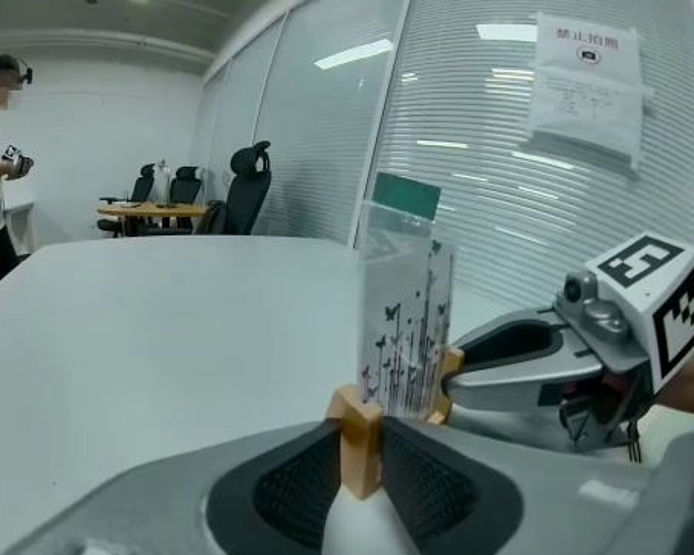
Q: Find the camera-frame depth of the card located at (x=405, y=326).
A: 103 mm
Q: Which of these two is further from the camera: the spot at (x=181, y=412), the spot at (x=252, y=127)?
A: The spot at (x=252, y=127)
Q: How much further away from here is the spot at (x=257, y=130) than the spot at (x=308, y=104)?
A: 385 mm
